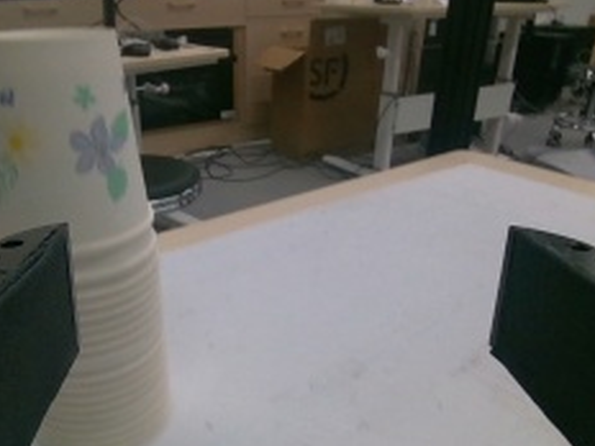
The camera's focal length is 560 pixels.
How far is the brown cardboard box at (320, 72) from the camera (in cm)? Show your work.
True span ≈ 62.2 cm
Opposite edges: (320, 19), (320, 152)
Span in pixels = 152 − 19 = 133 px
Depth = focal length × true span / span in pixels = 560 × 62.2 / 133 = 261.9 cm
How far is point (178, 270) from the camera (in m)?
0.444
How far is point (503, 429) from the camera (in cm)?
28.9
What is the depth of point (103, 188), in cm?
21.9
